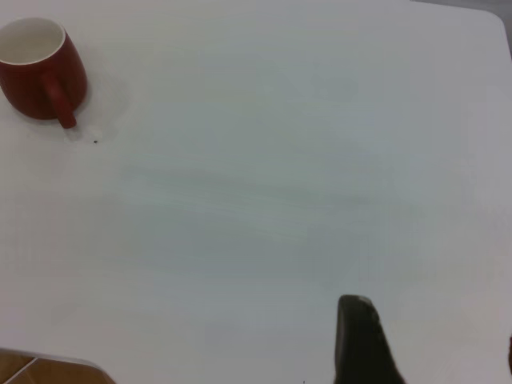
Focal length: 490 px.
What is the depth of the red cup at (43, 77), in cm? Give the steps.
Actual size ≈ 10.8 cm
Endpoints: (43, 18), (43, 118)
Size in the image = 118 - 18 = 100 px
Distance from the camera = focal length * actual size / size in the image = 490 * 10.8 / 100 = 52.9 cm
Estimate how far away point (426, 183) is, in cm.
53.8
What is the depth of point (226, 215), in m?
0.513
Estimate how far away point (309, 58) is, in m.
0.631
